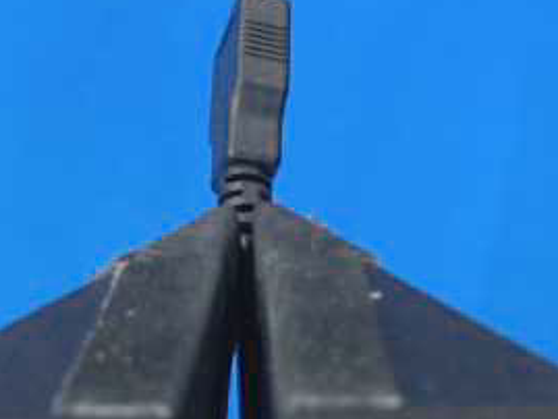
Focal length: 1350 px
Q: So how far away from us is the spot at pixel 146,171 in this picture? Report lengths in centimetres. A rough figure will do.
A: roughly 27 cm
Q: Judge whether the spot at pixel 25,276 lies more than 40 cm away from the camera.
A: no
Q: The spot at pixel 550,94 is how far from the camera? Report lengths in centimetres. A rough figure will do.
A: roughly 29 cm
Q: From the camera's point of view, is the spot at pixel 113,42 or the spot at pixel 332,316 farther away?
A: the spot at pixel 113,42
